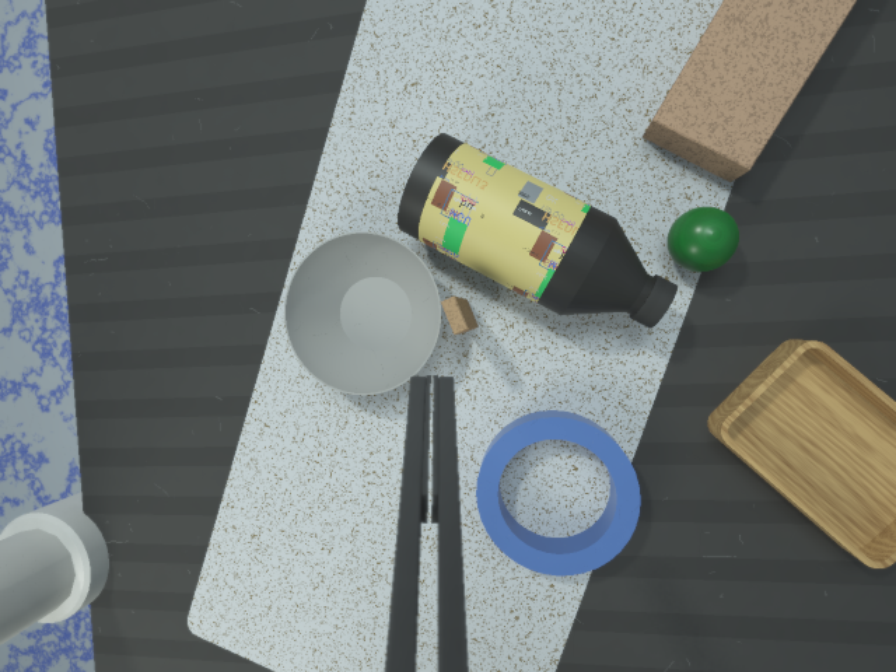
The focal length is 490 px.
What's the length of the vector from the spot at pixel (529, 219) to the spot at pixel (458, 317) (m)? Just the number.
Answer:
0.07
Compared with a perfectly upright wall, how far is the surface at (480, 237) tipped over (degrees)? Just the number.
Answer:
60
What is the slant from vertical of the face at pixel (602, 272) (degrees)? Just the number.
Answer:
58
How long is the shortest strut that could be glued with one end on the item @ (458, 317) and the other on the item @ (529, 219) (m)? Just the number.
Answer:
0.02
